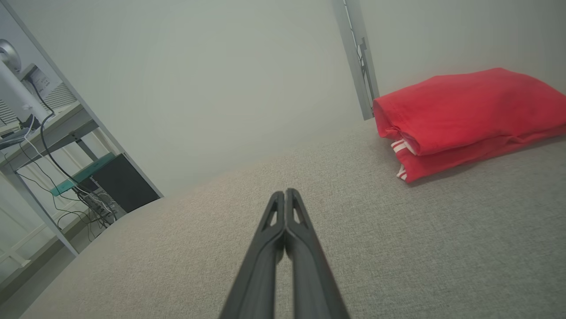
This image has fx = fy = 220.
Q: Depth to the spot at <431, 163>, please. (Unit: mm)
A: 251 mm
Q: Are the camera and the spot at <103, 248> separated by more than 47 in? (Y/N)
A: N
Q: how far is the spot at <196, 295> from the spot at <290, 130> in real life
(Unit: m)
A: 0.640 m
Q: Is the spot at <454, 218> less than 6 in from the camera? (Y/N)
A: N
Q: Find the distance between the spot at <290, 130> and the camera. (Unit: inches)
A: 31.9 in
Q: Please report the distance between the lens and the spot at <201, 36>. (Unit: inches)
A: 27.0 in
